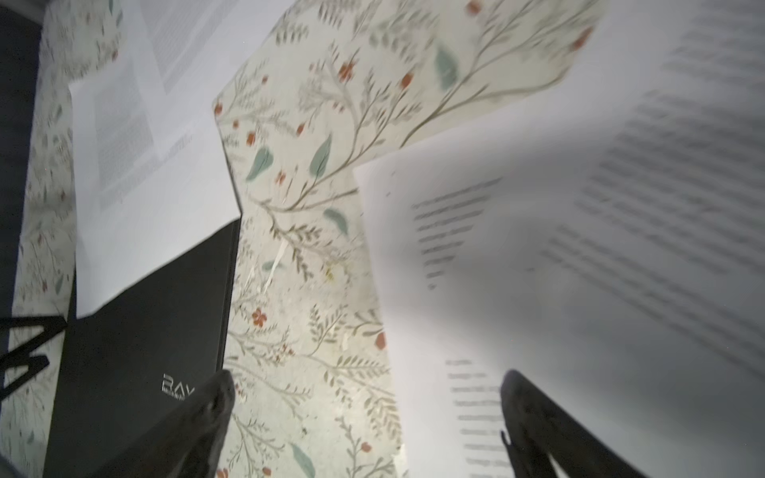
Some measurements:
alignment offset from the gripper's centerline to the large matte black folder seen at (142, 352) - 223 millimetres left, 131 millimetres down
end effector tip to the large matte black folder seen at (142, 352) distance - 289 millimetres
